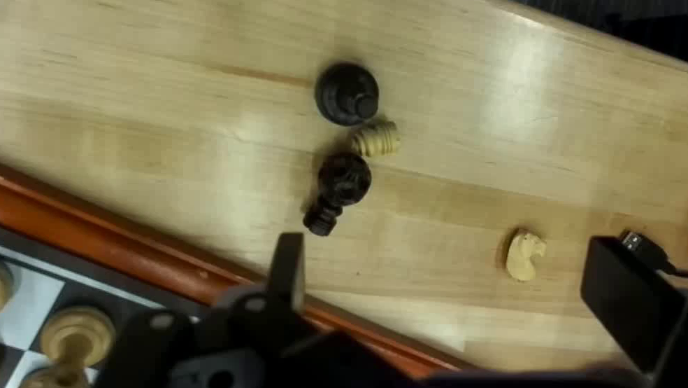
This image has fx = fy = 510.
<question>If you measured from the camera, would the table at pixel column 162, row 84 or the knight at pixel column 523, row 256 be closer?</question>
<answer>The table</answer>
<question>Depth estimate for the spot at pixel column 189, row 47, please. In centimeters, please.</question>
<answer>22.9 centimeters</answer>
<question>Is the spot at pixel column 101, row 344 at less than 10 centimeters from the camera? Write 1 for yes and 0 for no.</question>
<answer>0</answer>
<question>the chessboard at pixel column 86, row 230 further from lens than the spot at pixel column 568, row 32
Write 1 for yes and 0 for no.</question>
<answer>0</answer>
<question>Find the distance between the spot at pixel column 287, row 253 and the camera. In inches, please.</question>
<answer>5.5 inches</answer>
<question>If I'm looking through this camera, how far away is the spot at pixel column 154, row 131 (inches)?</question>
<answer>9.4 inches</answer>
